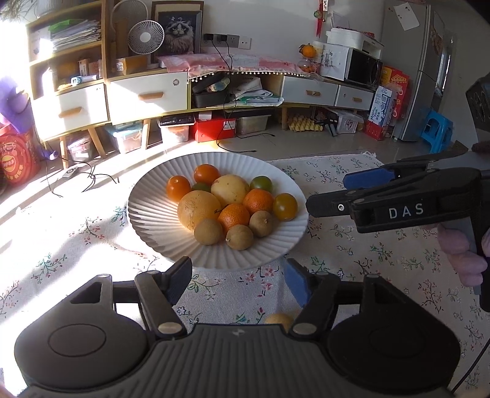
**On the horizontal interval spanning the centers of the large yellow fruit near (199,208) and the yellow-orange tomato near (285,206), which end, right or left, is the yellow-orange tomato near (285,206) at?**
Right

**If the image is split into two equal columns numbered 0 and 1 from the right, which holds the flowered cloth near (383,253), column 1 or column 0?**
Column 0

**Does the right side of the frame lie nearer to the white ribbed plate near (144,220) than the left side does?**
No

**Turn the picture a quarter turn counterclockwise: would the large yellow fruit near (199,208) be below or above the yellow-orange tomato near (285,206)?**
Below

